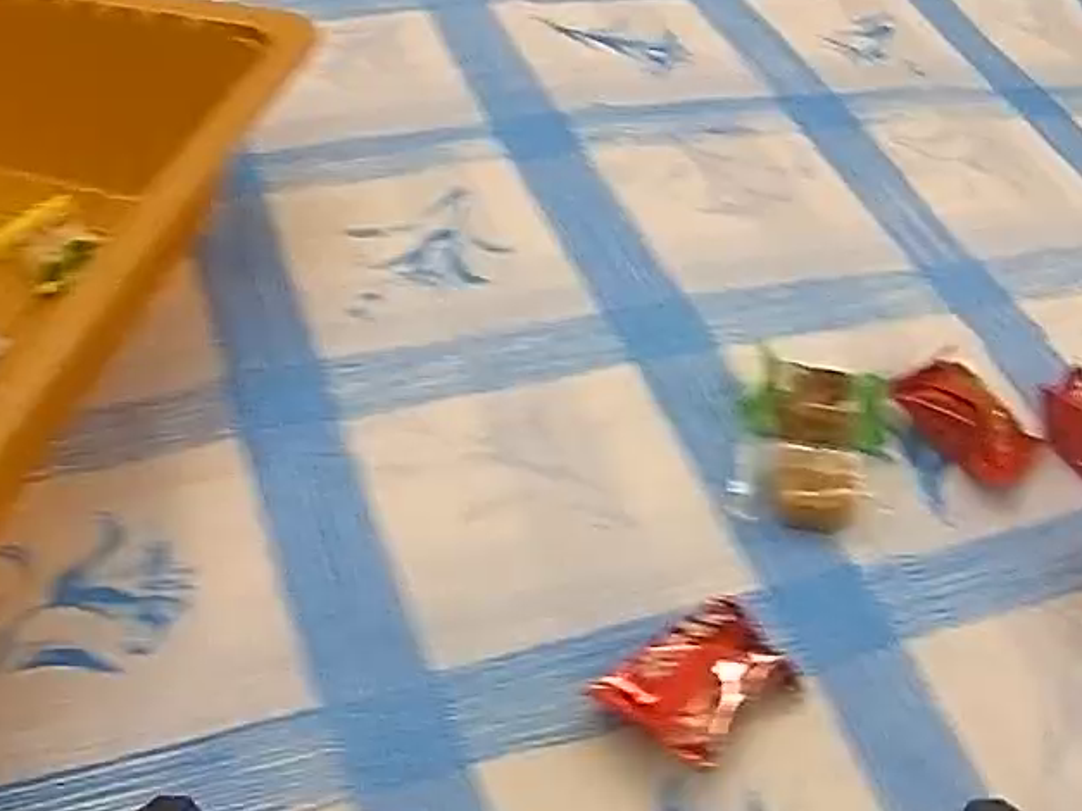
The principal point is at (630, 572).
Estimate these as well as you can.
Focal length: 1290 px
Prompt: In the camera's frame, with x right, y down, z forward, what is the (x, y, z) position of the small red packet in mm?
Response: [26, 41, 296]

